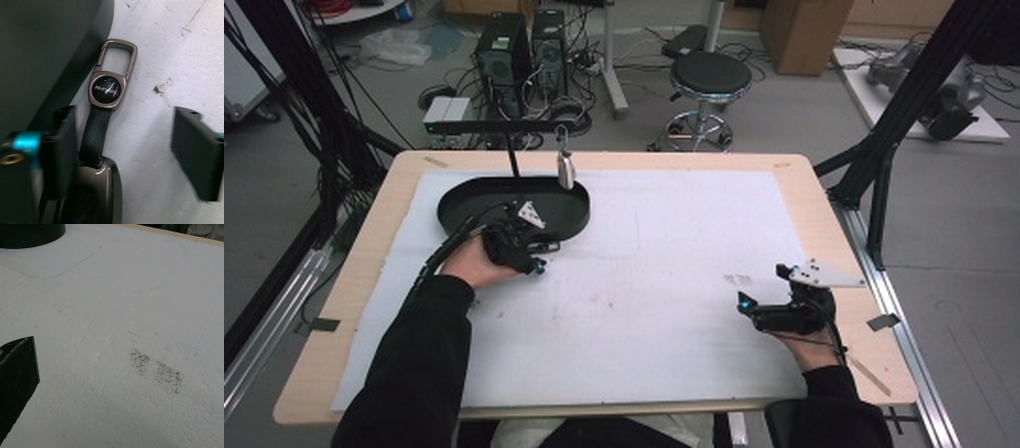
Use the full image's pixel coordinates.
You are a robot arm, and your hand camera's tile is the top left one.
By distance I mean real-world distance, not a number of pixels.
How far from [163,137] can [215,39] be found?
0.217ft

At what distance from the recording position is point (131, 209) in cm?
10.8

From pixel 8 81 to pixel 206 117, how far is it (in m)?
0.120

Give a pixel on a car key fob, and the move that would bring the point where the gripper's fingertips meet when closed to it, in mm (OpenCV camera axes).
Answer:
[94,191], offset (-14, 30, -18)

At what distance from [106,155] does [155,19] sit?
88 mm

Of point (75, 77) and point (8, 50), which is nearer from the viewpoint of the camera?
point (75, 77)

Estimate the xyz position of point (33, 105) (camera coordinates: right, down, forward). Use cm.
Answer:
(-4.8, -0.4, 12.1)

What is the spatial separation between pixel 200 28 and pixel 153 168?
0.088 m

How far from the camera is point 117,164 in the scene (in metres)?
0.113

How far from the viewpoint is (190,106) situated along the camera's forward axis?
0.379 ft

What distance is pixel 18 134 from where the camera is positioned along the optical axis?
71mm

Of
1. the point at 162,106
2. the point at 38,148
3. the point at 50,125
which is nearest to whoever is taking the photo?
the point at 38,148

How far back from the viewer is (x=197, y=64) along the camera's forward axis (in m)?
0.120

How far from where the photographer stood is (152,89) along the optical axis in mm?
119

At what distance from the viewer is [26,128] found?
91mm

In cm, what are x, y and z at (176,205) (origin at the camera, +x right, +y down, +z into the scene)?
(3.4, 4.9, 10.7)

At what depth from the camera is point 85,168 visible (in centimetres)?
9.8

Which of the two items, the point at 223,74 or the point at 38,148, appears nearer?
the point at 38,148
